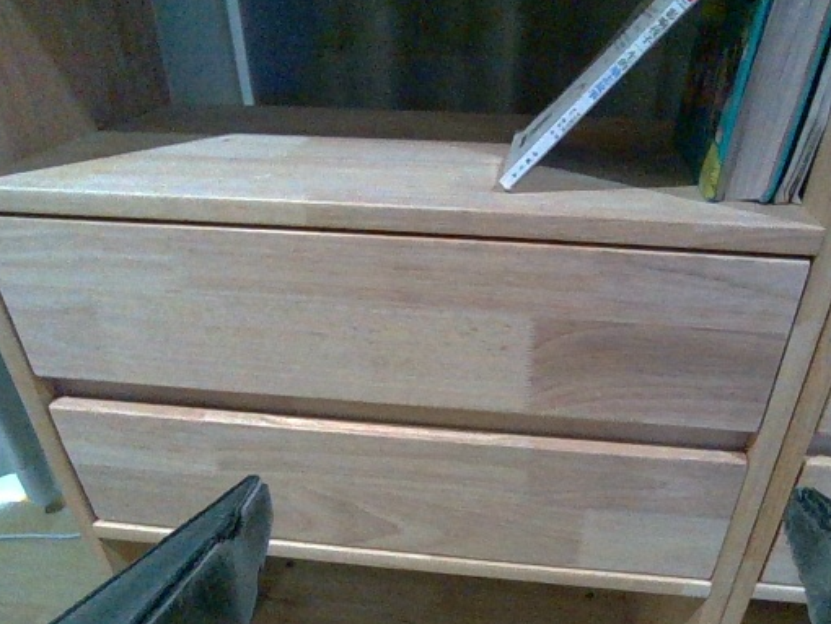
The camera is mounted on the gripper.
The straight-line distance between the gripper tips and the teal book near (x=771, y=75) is 371mm.
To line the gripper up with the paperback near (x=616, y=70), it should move 78mm to the right and 31mm up.
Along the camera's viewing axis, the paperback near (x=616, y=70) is 374mm out.
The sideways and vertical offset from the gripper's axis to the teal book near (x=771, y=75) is 167mm to the right and 29mm up.
